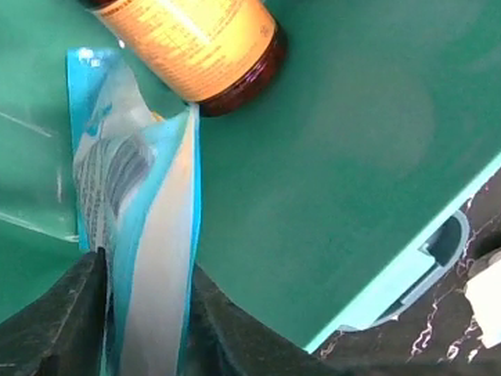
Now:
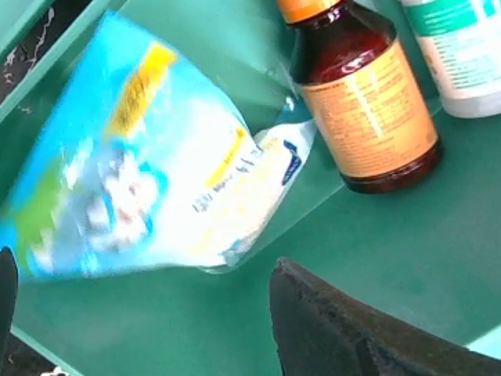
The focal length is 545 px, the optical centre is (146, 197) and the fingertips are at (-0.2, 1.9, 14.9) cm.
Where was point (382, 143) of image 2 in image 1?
[210, 55]
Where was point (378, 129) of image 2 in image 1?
[203, 38]
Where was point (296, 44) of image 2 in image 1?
out of view
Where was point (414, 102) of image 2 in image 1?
out of view
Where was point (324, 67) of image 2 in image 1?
out of view
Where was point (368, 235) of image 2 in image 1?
[231, 164]
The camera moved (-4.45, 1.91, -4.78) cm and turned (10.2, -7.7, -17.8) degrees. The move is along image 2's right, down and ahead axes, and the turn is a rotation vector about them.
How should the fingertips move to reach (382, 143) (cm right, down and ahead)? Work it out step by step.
Match in image 1: (210, 55)
Lens distortion: small
Corrected for the turn = (210, 55) rotated by (-10.2, 7.7, 17.8) degrees = (308, 189)
Disparity in x = 308 - 382 = -74 px
Pixels from centre = 308 - 146 = 162 px
Depth = (focal length · move right - pixels from centre · move ahead) / disparity = (545 · (-4.45) - 162 · (-4.78)) / (-74) = (-2425.25 - (-774.36)) / (-74) = -1650.89 / (-74) = 22.3 cm
Right of the camera = (x - centre x) · depth / focal length = (382 - 146) · 22.3 / 545 = 9.7 cm
Down from the camera = (y - centre y) · depth / focal length = (143 - 197) · 22.3 / 545 = -2.2 cm
Offset = (right, down, depth) - fingertips = (9.7, -2.2, 22.3) - (-0.2, 1.9, 14.9) = (9.9, -4.1, 7.4) cm
Between the fingers? no
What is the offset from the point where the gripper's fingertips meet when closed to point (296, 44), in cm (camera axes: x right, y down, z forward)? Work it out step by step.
Match in image 1: out of view, so can't triangulate
Depth by eye ≈ 22.5 cm
Right of the camera = (x - centre x) · depth / focal length = (296 - 146) · 22.5 / 545 = 6.2 cm
Down from the camera = (y - centre y) · depth / focal length = (44 - 197) · 22.5 / 545 = -6.3 cm
Offset = (right, down, depth) - fingertips = (6.2, -6.3, 22.5) - (-0.2, 1.9, 14.9) = (6.4, -8.2, 7.6) cm
Between the fingers? no
